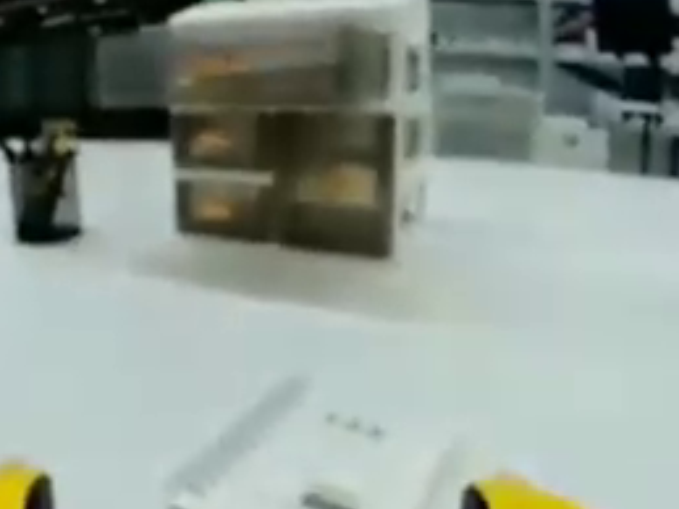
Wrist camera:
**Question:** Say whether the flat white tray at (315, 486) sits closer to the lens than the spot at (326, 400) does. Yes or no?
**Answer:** yes

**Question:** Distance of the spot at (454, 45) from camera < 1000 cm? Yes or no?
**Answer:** yes

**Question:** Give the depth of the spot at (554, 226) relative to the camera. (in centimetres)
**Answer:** 64.8

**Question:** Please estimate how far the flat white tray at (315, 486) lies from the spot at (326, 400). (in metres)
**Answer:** 0.065

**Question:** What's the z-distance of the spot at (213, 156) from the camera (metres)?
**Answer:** 0.519

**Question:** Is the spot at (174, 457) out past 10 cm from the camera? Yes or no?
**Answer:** yes

